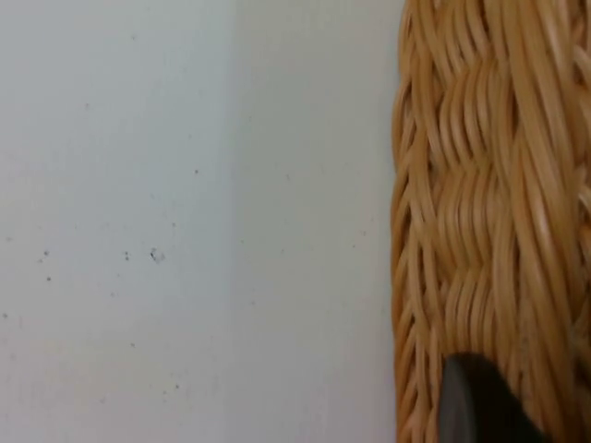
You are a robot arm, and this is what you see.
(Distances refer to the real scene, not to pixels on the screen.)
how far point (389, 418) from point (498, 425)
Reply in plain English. approx 7.6 cm
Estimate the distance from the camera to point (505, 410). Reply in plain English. The camera is 9.4 cm from point (505, 410).
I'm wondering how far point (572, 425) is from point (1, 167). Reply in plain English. It comes to 12.0 cm.
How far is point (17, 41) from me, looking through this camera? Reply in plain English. Approximately 12.3 cm.
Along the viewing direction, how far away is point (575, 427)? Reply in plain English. Point (575, 427) sits about 9.5 cm away.
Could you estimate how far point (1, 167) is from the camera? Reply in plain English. It's roughly 12.0 cm from the lens.
